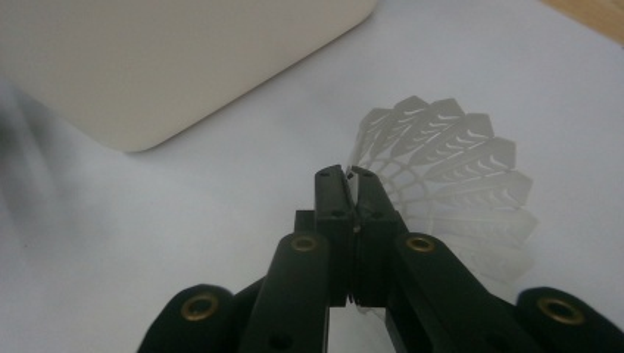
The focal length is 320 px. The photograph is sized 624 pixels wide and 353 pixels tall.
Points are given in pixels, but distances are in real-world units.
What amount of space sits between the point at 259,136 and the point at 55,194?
0.478 ft

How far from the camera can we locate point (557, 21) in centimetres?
25.5

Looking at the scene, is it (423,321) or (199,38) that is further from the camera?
(199,38)

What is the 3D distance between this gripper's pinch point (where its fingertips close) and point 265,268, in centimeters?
9.8

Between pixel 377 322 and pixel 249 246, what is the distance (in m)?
0.086

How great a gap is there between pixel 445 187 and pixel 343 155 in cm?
7.2

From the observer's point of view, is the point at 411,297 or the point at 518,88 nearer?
the point at 411,297

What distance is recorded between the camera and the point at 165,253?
19.7 cm

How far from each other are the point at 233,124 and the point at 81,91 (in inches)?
3.73

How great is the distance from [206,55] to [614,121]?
10.60 inches

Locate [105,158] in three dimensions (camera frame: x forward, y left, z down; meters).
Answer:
(0.228, 0.148, -0.013)

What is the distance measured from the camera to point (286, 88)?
0.799 ft

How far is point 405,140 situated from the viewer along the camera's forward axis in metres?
0.169

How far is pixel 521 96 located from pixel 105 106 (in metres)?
0.269

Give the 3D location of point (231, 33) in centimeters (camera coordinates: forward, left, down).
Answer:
(18.2, 4.5, -8.2)

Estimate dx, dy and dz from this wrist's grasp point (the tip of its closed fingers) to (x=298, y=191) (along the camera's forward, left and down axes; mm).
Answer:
(96, 17, 4)

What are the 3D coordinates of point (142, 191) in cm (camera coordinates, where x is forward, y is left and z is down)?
(21.5, 11.4, 1.1)

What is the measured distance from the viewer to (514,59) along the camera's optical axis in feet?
0.795

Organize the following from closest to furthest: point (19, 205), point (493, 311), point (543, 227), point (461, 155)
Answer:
point (493, 311), point (461, 155), point (543, 227), point (19, 205)

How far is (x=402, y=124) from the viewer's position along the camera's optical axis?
0.551 feet

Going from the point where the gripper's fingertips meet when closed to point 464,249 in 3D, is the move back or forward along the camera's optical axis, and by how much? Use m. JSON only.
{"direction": "forward", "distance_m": 0.057}

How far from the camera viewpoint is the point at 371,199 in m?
0.090

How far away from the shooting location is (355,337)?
172 millimetres

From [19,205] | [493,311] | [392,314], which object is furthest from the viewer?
[19,205]

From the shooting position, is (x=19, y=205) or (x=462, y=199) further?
(x=19, y=205)

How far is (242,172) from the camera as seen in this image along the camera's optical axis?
217 millimetres

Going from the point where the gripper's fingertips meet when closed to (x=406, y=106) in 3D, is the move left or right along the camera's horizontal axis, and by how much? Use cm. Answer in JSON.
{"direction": "right", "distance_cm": 4.1}
